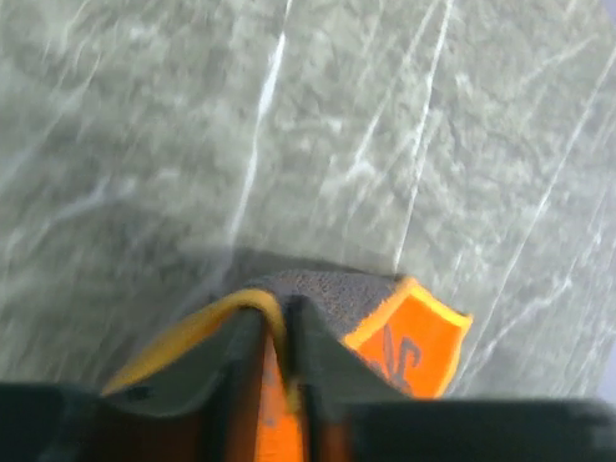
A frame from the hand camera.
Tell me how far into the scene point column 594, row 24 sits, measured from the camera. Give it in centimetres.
36.3
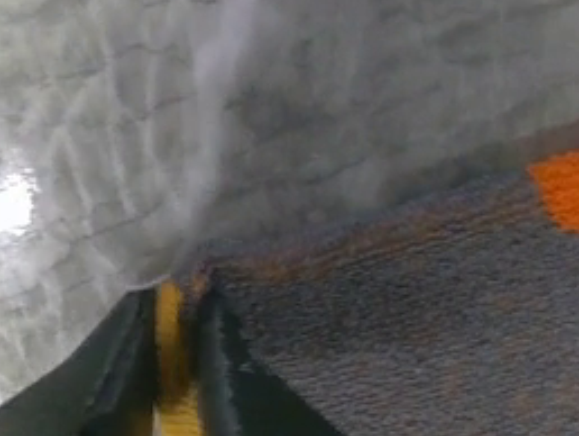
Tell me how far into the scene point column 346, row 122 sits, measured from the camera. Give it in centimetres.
14.0
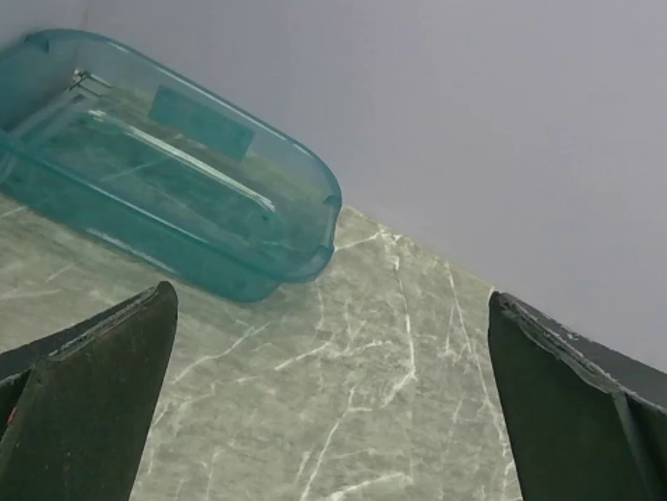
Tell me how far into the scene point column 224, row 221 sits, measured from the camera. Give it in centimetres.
64.5
